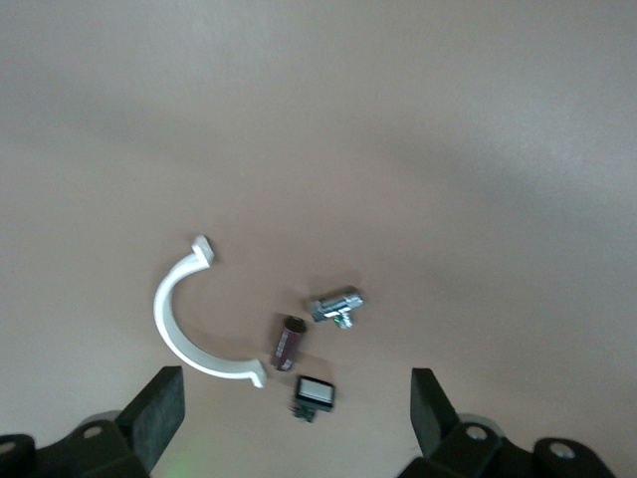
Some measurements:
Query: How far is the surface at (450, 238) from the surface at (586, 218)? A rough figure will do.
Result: My estimate is 14 centimetres.
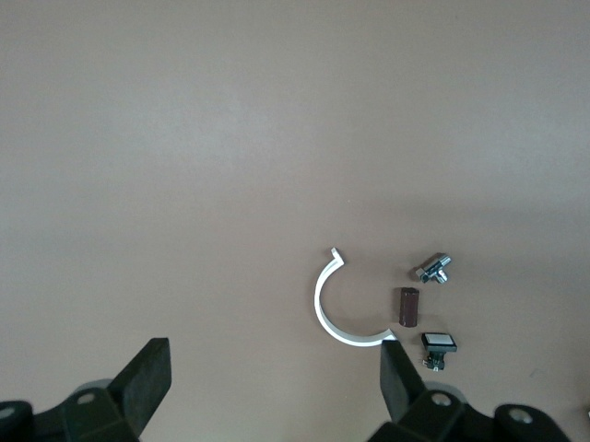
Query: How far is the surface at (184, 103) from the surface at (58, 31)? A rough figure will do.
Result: My estimate is 24 centimetres.
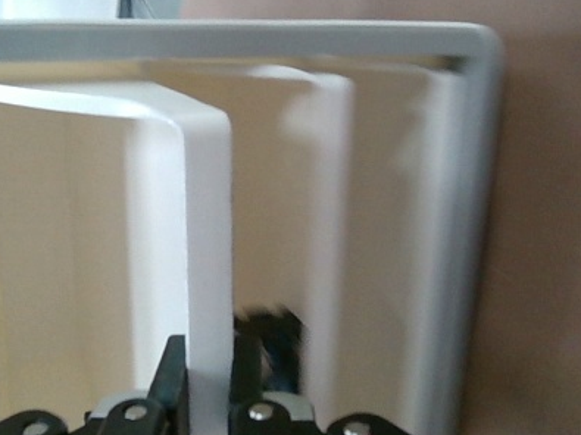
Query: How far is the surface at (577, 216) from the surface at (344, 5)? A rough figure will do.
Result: My estimate is 19 centimetres.
